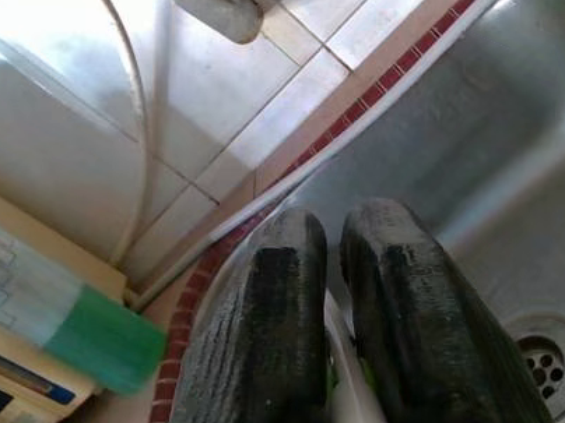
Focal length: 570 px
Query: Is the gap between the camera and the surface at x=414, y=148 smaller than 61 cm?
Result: yep
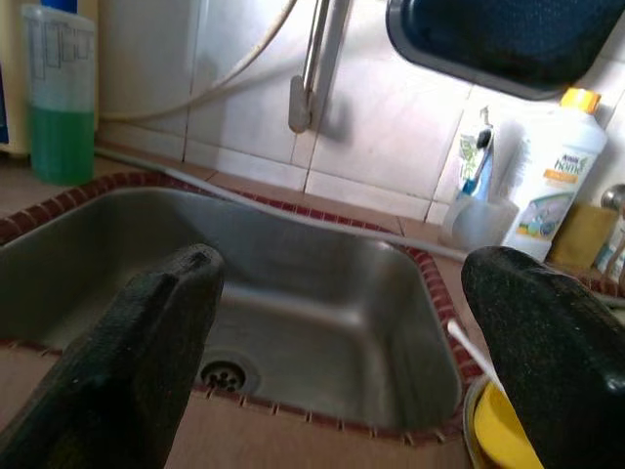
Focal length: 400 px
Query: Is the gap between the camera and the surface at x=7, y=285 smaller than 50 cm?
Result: yep
